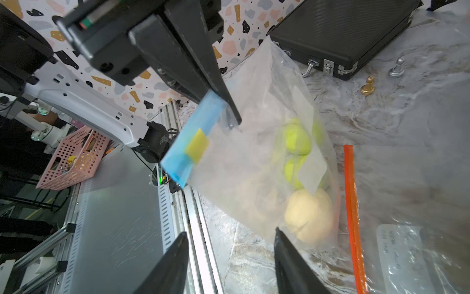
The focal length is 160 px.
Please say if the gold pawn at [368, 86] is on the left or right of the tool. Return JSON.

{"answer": "right"}

